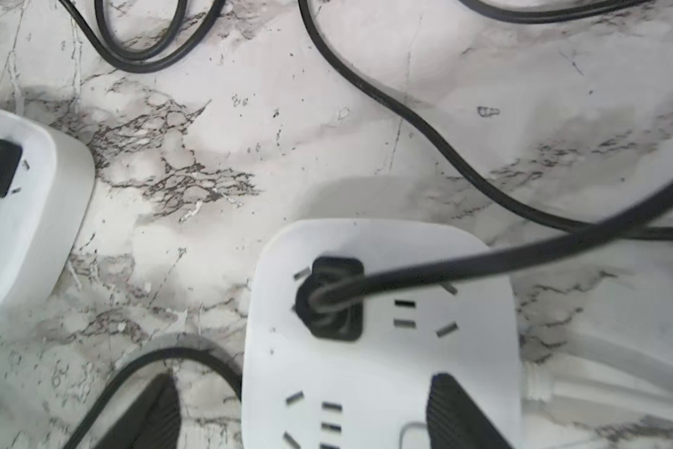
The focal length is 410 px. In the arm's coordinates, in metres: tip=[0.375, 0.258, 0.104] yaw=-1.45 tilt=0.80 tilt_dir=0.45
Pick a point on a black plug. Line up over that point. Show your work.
Black plug: pixel (334, 326)
Spot straight below the gripper: (359, 366)
Gap right in the picture ≈ -0.007 m
Gap up in the picture ≈ 0.013 m
Picture right, in the arm's axes = (cos(yaw), sin(yaw)) = (cos(-1.45), sin(-1.45)) = (0.121, -0.993)
Picture up, in the arm's axes = (-sin(yaw), cos(yaw)) = (0.993, 0.121)
Move = gap right × picture right + gap up × picture up = -0.007 × (0.121, -0.993) + 0.013 × (0.993, 0.121) = (0.012, 0.009) m
Target = tip + move = (0.375, 0.258) + (0.012, 0.009) = (0.387, 0.267) m
Distance to move = √(0.012² + 0.009²) = 0.015 m
Lined up to begin with (within 0.02 m)? 0.015 < 0.02, so yes
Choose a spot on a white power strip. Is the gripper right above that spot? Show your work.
White power strip: pixel (32, 219)
Spot straight below the gripper: (359, 366)
Gap right in the picture ≈ -0.170 m
Gap up in the picture ≈ 0.058 m
Picture right, in the arm's axes = (cos(yaw), sin(yaw)) = (cos(-1.45), sin(-1.45)) = (0.121, -0.993)
Picture up, in the arm's axes = (-sin(yaw), cos(yaw)) = (0.993, 0.121)
Move = gap right × picture right + gap up × picture up = -0.170 × (0.121, -0.993) + 0.058 × (0.993, 0.121) = (0.037, 0.176) m
Target = tip + move = (0.375, 0.258) + (0.037, 0.176) = (0.412, 0.434) m
Distance to move = √(0.037² + 0.176²) = 0.180 m
Lined up (within 0.02 m)? 0.180 ≥ 0.02, so no
